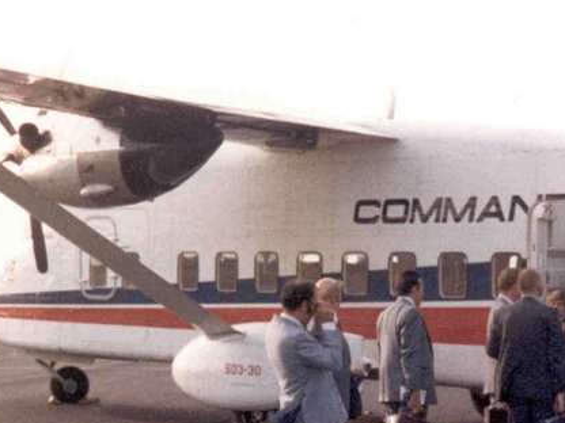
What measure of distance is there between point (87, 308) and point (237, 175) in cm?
303

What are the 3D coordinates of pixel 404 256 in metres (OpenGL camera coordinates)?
(1.38, -0.52, -11.84)

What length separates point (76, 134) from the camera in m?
12.8

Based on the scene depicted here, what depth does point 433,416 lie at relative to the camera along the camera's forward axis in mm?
14857

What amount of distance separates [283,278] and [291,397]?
5.89m

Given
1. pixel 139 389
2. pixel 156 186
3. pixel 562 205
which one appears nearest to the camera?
pixel 562 205

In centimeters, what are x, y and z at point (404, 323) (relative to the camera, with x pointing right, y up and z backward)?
(100, -92, -853)

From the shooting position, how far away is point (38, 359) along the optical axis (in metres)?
15.5

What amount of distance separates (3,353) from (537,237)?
2208cm

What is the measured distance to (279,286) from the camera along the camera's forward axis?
12.8 metres

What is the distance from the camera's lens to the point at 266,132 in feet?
40.4

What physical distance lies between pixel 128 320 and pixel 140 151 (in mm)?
2850

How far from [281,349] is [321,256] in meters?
5.61

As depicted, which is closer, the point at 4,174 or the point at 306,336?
the point at 306,336

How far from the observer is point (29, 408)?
1571cm

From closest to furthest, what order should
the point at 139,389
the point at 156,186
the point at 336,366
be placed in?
the point at 336,366 < the point at 156,186 < the point at 139,389

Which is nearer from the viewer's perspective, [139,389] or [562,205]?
[562,205]

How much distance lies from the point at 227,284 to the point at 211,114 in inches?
99.3

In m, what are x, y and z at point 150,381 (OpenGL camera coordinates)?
(-2.59, -3.34, -20.42)

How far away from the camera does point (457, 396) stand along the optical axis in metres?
17.6

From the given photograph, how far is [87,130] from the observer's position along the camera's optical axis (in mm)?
12659

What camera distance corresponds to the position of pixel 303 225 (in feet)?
41.4
